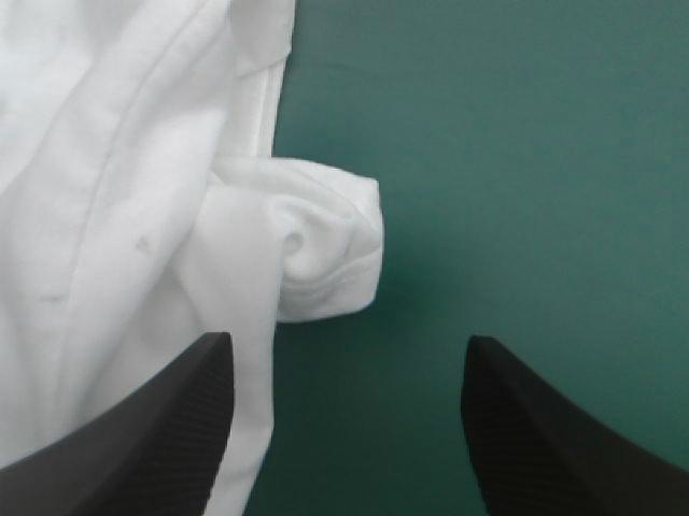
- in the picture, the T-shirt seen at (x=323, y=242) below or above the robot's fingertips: above
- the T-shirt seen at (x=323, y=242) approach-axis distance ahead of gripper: 3.1 centimeters
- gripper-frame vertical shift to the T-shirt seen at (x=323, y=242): up: 2.0 centimeters
